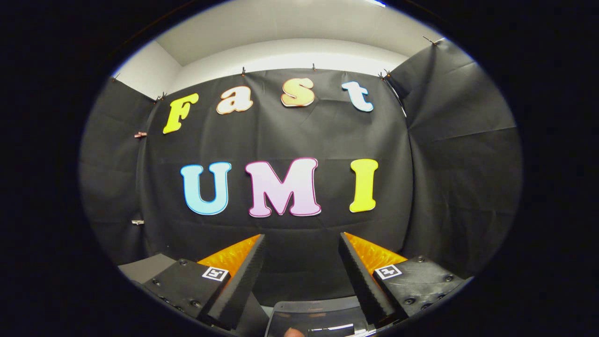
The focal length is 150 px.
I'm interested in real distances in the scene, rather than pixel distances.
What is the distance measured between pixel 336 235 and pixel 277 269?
30.8 centimetres

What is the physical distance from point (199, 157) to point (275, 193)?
1.167ft

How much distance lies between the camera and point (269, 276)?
48.3cm

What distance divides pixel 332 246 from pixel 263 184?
386 millimetres

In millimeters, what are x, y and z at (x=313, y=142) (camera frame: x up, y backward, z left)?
(116, -545, -35)

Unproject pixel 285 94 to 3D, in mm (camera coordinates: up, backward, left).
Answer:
(373, -562, 79)

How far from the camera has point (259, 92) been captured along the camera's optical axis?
1.791 feet

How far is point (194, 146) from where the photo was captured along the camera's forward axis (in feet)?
1.636

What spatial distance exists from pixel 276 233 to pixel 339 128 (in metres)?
0.522

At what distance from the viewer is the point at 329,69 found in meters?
0.608

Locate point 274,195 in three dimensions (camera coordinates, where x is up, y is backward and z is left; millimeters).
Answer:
(-101, -522, 103)

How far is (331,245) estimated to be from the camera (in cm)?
51.6

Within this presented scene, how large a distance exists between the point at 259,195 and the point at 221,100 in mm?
518

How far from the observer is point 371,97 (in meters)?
0.625

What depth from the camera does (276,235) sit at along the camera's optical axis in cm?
51.1

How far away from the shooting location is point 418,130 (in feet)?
1.938

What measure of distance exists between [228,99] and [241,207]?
53.6 cm

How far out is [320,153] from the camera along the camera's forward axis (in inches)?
21.42
